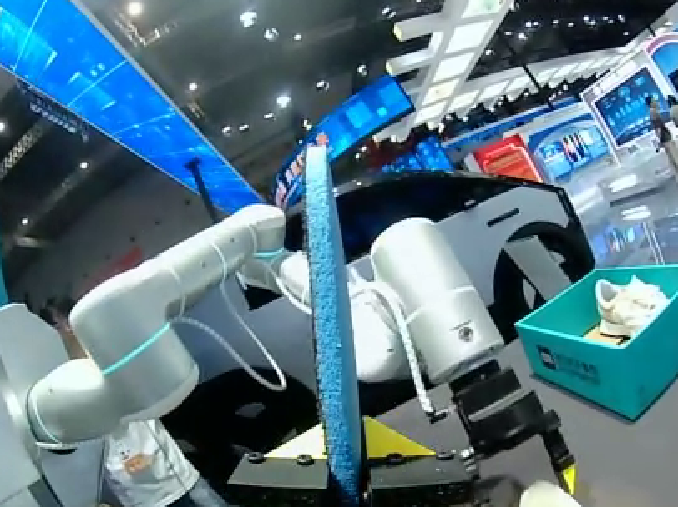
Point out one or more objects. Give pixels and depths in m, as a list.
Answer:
- insole (329, 326): 0.091 m

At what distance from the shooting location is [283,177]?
6.67 meters

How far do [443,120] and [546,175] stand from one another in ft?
8.00

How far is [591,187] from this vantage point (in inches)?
203.03

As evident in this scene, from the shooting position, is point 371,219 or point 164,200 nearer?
point 371,219

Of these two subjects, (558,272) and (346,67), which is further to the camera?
(346,67)

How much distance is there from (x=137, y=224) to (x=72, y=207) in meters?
1.53

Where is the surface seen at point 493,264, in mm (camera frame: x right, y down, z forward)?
(1245, 66, 2674)

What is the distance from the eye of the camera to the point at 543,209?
8.940ft

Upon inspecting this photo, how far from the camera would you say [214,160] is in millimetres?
6225

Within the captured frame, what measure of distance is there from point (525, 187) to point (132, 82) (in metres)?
5.48

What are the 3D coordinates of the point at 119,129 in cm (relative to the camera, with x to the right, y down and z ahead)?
(-368.3, -220.0, 489.6)

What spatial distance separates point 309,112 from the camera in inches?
267.47

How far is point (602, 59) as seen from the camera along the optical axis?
5882mm

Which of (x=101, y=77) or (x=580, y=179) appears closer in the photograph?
(x=101, y=77)

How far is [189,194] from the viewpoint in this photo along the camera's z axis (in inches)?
242.76

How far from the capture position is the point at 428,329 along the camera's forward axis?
357 mm

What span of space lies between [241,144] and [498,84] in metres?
5.67
